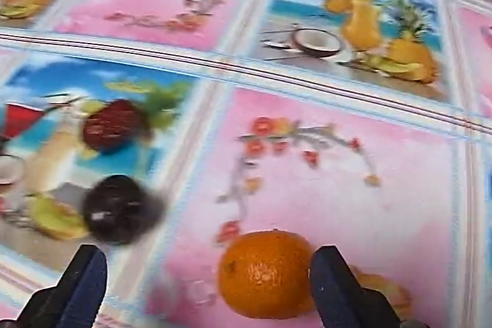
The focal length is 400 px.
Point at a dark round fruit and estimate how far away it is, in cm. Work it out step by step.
Pixel: (115, 208)
Edge pixels: (91, 234), (141, 188)
Size in pixels = √((141 - 91)² + (234 - 188)²) = 68 px
Physical size ≈ 2.8 cm
Depth = focal length · physical size / size in pixels = 400 · 2.8 / 68 = 16.5 cm
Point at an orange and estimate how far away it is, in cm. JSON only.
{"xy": [265, 269], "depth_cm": 13.3}
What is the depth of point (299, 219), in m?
0.168
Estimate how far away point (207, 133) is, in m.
0.198
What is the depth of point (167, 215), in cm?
17.3
